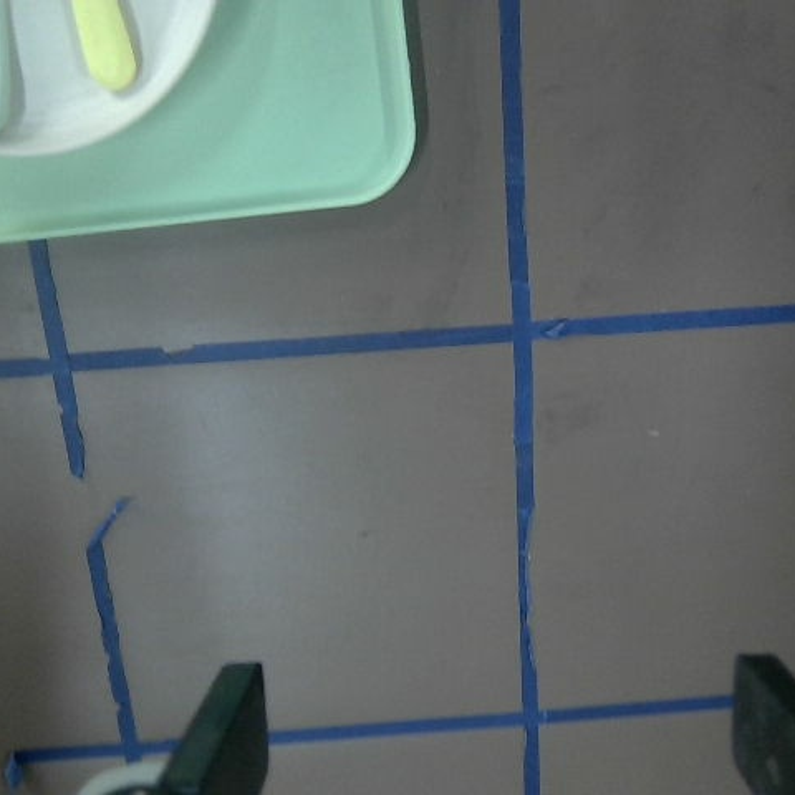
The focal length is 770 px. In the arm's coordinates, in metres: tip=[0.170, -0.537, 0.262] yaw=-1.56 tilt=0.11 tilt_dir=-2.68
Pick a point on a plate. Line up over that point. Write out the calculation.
Plate: at (63, 111)
Where the gripper would land: (440, 411)
Error right in the picture ~ -0.177 m
Error up in the picture ~ 0.156 m
Picture right, in the arm's axes = (cos(yaw), sin(yaw)) = (cos(-1.56), sin(-1.56)) = (0.011, -1.000)
Picture up, in the arm's axes = (-sin(yaw), cos(yaw)) = (1.000, 0.011)
Move = error right * picture right + error up * picture up = -0.177 * (0.011, -1.000) + 0.156 * (1.000, 0.011) = (0.154, 0.179) m
Goal = tip + move = (0.170, -0.537) + (0.154, 0.179) = (0.324, -0.358) m
Distance to move = sqrt(0.154**2 + 0.179**2) = 0.236 m
Lined up before the move (within 0.02 m)? 0.236 >= 0.02, so no
